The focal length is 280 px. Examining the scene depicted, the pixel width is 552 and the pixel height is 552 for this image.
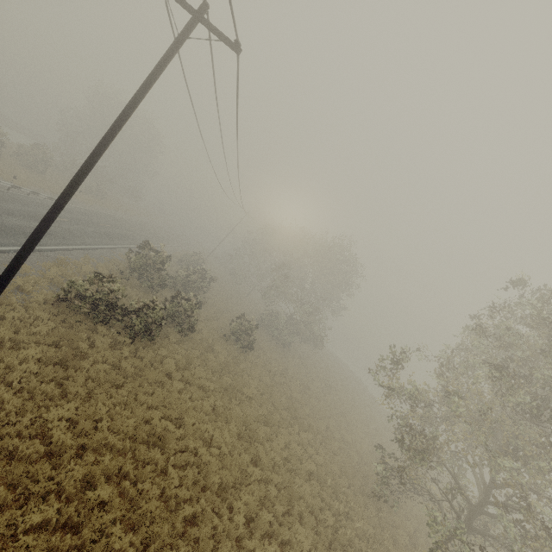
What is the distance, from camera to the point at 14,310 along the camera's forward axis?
11328 millimetres

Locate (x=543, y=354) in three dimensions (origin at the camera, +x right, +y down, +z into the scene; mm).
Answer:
(8801, 2594, 9070)

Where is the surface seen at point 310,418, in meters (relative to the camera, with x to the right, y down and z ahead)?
(2.54, 10.36, 20.03)

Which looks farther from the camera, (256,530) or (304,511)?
(304,511)

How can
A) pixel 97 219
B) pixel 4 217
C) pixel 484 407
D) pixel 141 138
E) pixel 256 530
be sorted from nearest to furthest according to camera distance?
pixel 256 530 < pixel 484 407 < pixel 4 217 < pixel 97 219 < pixel 141 138

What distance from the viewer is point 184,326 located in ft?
59.2

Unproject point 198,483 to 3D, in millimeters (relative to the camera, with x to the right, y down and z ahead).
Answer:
(-2696, 7246, 9641)

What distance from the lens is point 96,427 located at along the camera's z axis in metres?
9.22

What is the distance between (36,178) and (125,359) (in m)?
28.0

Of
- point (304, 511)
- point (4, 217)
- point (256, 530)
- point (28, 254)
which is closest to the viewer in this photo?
point (28, 254)

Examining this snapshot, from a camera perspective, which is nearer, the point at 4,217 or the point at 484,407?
the point at 484,407

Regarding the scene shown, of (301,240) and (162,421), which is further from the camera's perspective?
(301,240)

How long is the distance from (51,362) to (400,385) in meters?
14.9

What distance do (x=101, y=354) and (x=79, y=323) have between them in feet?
7.55

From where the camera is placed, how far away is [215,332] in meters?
22.3

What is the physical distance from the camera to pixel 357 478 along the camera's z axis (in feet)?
54.5

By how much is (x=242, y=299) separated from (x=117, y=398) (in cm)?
3072

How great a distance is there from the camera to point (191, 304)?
18625 mm

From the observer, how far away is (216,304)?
1182 inches

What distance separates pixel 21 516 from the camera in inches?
242

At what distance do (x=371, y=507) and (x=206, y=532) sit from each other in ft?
34.7
